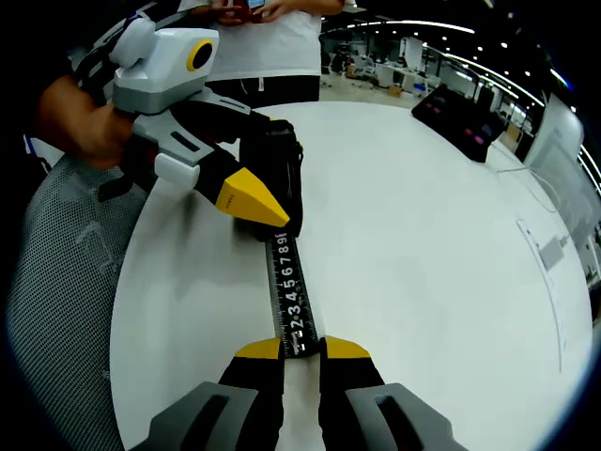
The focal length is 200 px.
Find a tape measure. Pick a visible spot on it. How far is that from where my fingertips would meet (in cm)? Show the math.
Where the fingertips would meet: pixel (308, 329), depth: about 12.5 cm
Tape measure: pixel (291, 307), depth: about 11.9 cm
Ahead = object depth - fingertip depth = 11.9 - 12.5 = -0.6 cm
Right of the fingertips: about -1.1 cm
Down from the fingertips: about -1.9 cm
Total distance = sqrt(ahead^2 + right^2 + down^2) = sqrt((-0.6)^2 + (-1.1)^2 + (-1.9)^2) = 2.3 cm
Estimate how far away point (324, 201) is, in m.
0.21
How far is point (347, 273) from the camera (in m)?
0.16
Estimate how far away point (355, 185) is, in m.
0.22
